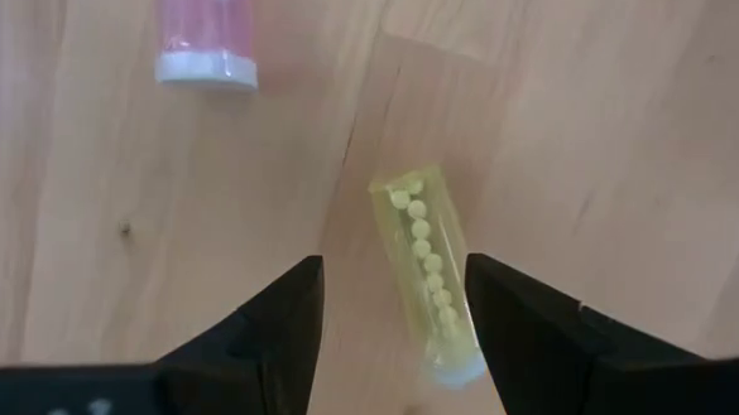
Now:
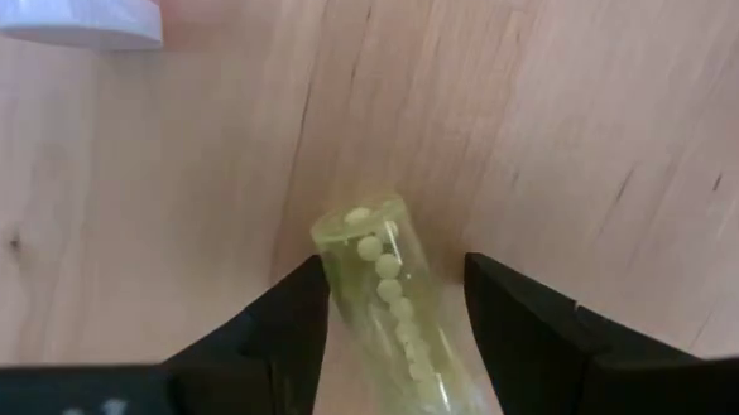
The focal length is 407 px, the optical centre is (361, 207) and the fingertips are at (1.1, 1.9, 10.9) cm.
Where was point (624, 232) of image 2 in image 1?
[590, 234]
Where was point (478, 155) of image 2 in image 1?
[478, 173]
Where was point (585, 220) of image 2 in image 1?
[560, 223]
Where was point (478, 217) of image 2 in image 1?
[478, 219]
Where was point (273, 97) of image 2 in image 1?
[327, 127]
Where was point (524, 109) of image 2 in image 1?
[511, 137]
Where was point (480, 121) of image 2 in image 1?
[479, 148]
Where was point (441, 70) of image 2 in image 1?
[450, 110]
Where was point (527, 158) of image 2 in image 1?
[514, 175]
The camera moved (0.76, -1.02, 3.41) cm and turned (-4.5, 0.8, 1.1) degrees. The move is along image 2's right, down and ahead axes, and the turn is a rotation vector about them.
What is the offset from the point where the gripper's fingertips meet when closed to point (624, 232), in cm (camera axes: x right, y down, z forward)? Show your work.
Same point in image 1: (590, 234)
Lens distortion: small
Without the rotation = (590, 234) rotated by (4.5, -0.8, -1.1) degrees = (582, 198)
Disparity in x = 582 - 624 = -42 px
Pixels from centre = 582 - 361 = 221 px
Depth = (focal length · move right - pixels from centre · move ahead) / disparity = (407 · 0.76 - 221 · 3.41) / (-42) = (309.32 - 753.61) / (-42) = -444.29 / (-42) = 10.6 cm
Right of the camera = (x - centre x) · depth / focal length = (624 - 361) · 10.6 / 407 = 6.8 cm
Down from the camera = (y - centre y) · depth / focal length = (232 - 207) · 10.6 / 407 = 0.7 cm
Offset = (right, down, depth) - fingertips = (6.8, 0.7, 10.6) - (1.1, 1.9, 10.9) = (5.7, -1.2, -0.3) cm
If I closed now, would that point be between the fingertips? no
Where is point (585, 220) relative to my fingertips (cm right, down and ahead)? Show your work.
Same point in image 1: (560, 223)
Lens distortion: small
Without the rotation = (560, 223) rotated by (4.5, -0.8, -1.1) degrees = (553, 187)
Disparity in y = 187 - 220 = -33 px
Pixels from centre = 187 - 207 = -20 px
Depth = (focal length · move down - pixels from centre · move ahead) / disparity = (407 · (-1.02) - (-20) · 3.41) / (-33) = (-415.14 - (-68.2)) / (-33) = -346.94 / (-33) = 10.5 cm
Right of the camera = (x - centre x) · depth / focal length = (585 - 361) · 10.5 / 407 = 5.8 cm
Down from the camera = (y - centre y) · depth / focal length = (220 - 207) · 10.5 / 407 = 0.3 cm
Offset = (right, down, depth) - fingertips = (5.8, 0.3, 10.5) - (1.1, 1.9, 10.9) = (4.7, -1.6, -0.4) cm
If I closed now, would that point be between the fingertips? maybe
